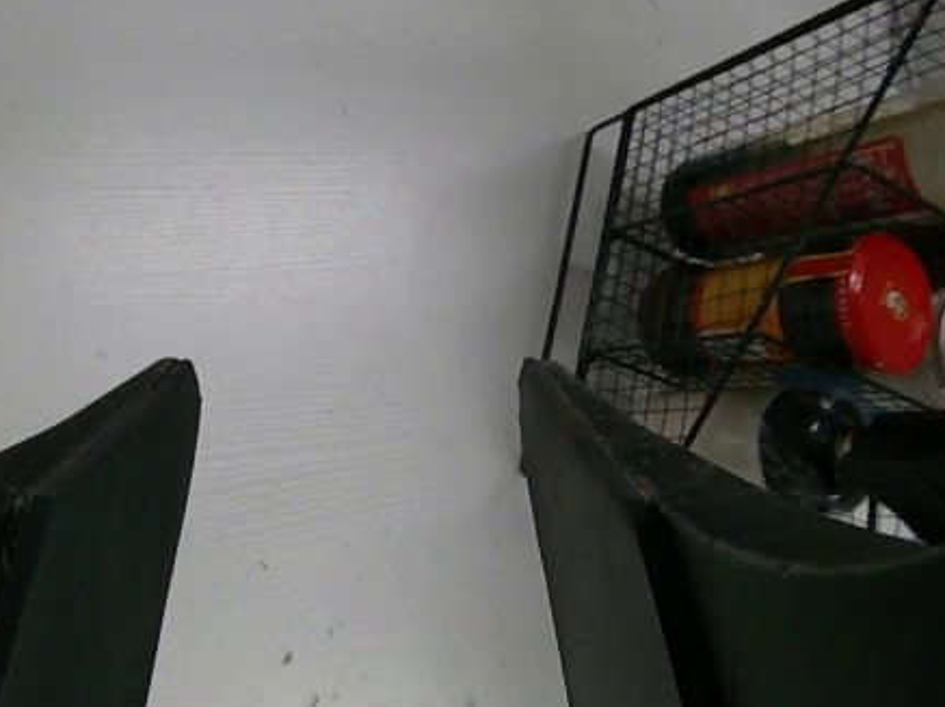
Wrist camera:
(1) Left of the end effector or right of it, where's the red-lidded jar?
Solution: Right.
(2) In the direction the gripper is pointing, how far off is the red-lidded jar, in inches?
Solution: 5.6 in.
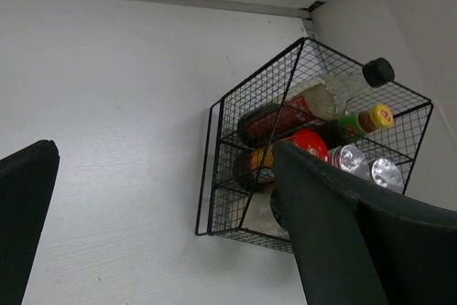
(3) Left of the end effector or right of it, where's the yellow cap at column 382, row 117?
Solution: Right.
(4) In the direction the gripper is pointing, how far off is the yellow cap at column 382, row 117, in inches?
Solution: 8.2 in.
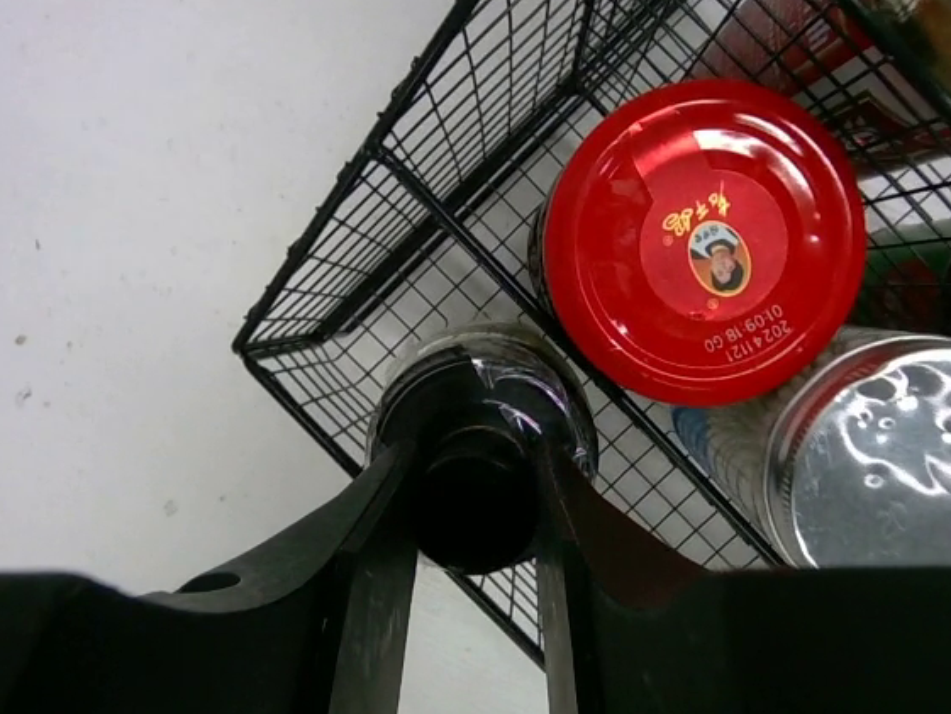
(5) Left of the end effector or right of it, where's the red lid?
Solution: Right.
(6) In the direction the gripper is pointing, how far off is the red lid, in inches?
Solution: 0.9 in.
